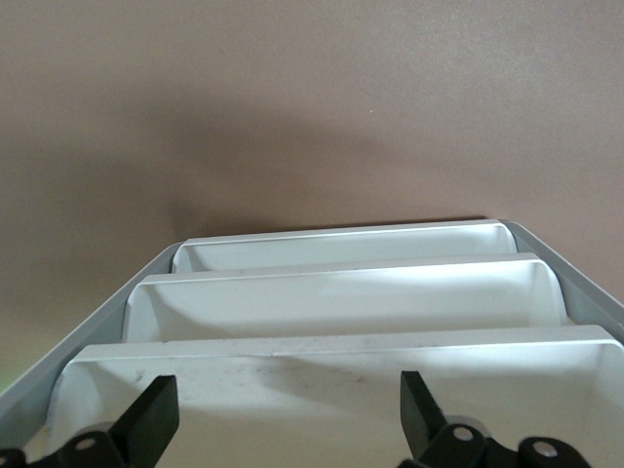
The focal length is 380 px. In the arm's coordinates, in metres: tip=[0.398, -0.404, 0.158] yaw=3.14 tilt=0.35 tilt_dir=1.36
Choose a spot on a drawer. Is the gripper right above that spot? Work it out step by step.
Drawer: pixel (331, 380)
Spot straight below the gripper: (293, 365)
Offset right in the picture ≈ 0.018 m
Offset up in the picture ≈ -0.007 m
Picture right, in the arm's axes = (cos(yaw), sin(yaw)) = (cos(3.14), sin(3.14)) = (-1.000, 0.002)
Picture up, in the arm's axes = (-sin(yaw), cos(yaw)) = (-0.002, -1.000)
Move = offset right × picture right + offset up × picture up = 0.018 × (-1.000, 0.002) + (-0.007) × (-0.002, -1.000) = (-0.018, 0.007) m
Goal = tip + move = (0.398, -0.404) + (-0.018, 0.007) = (0.380, -0.397) m
Distance to move = √((-0.018)² + 0.007²) = 0.019 m
Lined up (within 0.02 m)? 0.019 < 0.02, so yes
